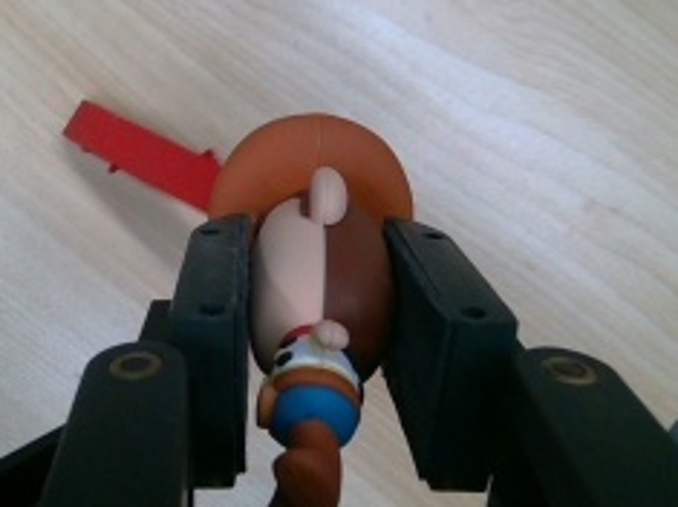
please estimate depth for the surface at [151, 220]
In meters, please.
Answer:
0.245
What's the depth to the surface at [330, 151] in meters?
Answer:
0.124
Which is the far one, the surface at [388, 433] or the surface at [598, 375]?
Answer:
surface at [388, 433]
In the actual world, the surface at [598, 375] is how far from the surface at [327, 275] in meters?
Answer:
0.037
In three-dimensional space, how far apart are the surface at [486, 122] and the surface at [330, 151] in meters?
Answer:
0.162
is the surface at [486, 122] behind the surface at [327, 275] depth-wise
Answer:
yes
